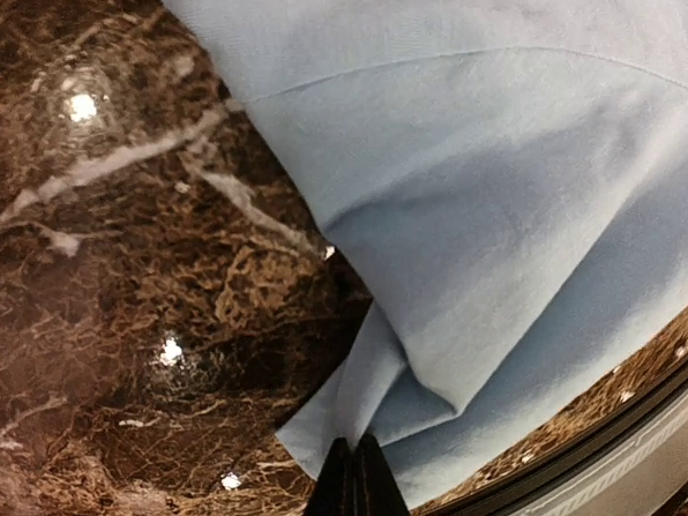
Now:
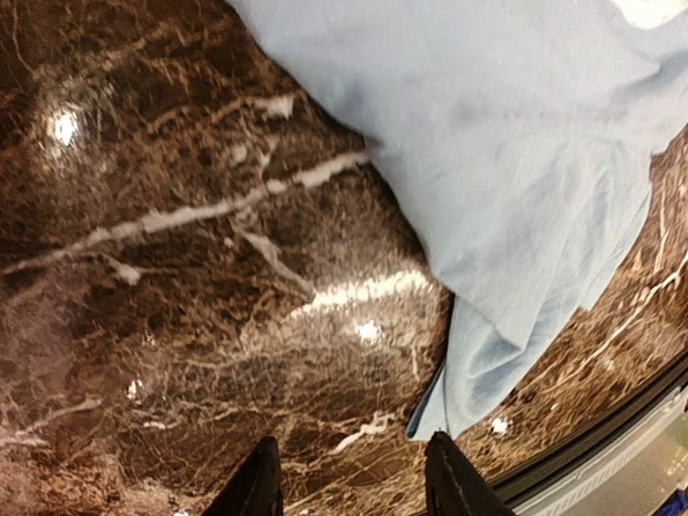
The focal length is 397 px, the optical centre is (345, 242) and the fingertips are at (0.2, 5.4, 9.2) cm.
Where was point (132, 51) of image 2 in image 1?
out of view
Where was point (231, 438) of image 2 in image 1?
[224, 434]
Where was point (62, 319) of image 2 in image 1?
[5, 306]
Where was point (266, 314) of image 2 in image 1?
[244, 280]
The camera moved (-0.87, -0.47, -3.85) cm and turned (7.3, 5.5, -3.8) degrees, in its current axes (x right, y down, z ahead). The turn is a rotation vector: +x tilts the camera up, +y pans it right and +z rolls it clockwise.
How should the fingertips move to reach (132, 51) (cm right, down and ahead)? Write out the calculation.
In image 1: out of view, so can't triangulate
Depth ≈ 9.7 cm
Right of the camera ≈ -6.3 cm
Down from the camera ≈ -5.7 cm
Offset = (right, down, depth) - fingertips = (-6.3, -5.7, 9.7) - (0.2, 5.4, 9.2) = (-6.5, -11.1, 0.5) cm
Would closing now pinch that exact spot? no
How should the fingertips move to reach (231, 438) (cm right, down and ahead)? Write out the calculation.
In image 1: (224, 434)
Lens distortion: significant, but it mostly cancels in the depth
With the camera's turn undone = (224, 434) rotated by (-7.3, -5.5, 3.8) degrees = (154, 499)
Disparity in x = 154 - 231 = -77 px
Pixels from centre = 154 - 345 = -191 px
Depth = (focal length * move right - pixels from centre * move ahead) / disparity = (397 * (-0.87) - (-191) * (-3.85)) / (-77) = (-345.39 - 735.35) / (-77) = -1080.74 / (-77) = 14.0 cm
Right of the camera ≈ -4.5 cm
Down from the camera ≈ 7.8 cm
Offset = (right, down, depth) - fingertips = (-4.5, 7.8, 14.0) - (0.2, 5.4, 9.2) = (-4.7, 2.4, 4.8) cm
Would closing now pinch that exact spot? no
